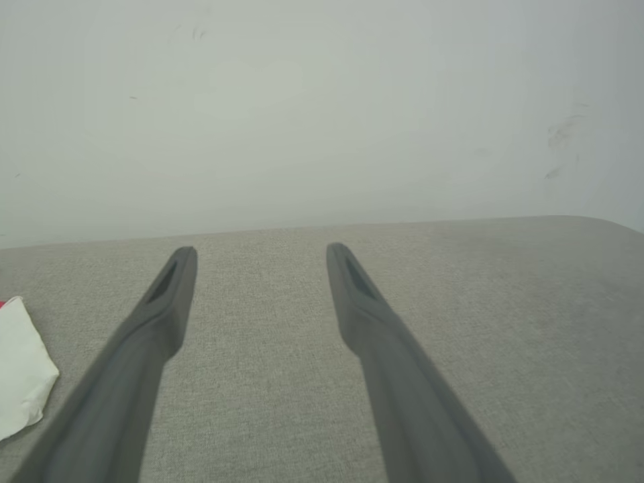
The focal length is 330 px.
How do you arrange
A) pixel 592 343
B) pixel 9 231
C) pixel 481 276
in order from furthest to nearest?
1. pixel 9 231
2. pixel 481 276
3. pixel 592 343

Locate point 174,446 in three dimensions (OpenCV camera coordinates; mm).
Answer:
(-88, 124, 189)

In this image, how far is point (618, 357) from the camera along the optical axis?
11.74 inches

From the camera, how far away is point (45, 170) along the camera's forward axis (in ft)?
1.570

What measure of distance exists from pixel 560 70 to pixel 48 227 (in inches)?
39.63

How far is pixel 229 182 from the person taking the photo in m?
0.578

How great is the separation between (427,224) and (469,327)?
9.37 inches

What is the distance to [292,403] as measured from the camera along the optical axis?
22.4 centimetres

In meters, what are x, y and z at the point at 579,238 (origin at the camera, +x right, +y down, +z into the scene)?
(0.373, -0.005, 0.515)

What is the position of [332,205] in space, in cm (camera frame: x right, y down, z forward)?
(1.9, -7.2, 66.2)

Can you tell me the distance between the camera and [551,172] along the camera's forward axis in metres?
0.779

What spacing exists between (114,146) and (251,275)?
0.360 metres

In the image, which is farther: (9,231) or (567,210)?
(567,210)

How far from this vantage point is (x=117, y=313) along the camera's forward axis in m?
0.274

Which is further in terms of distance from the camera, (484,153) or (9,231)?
(484,153)

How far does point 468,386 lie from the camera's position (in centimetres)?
25.5

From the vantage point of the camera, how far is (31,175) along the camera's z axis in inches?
18.69

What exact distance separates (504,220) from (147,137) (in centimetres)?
60.1

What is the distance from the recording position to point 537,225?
552 mm

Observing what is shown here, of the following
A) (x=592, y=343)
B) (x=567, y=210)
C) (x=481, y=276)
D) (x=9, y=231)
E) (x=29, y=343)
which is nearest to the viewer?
(x=29, y=343)

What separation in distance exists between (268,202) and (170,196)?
0.590 ft

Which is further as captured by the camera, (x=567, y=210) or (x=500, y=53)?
(x=567, y=210)

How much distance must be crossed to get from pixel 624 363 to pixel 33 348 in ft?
1.559
